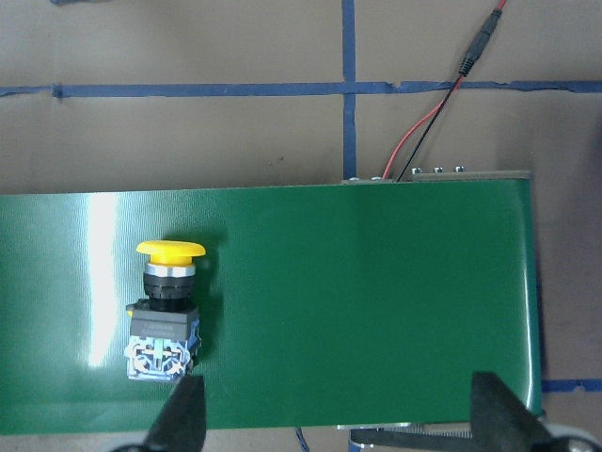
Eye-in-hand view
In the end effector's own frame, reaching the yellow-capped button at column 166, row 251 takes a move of 95 millimeters left, 30 millimeters up and 109 millimeters forward.
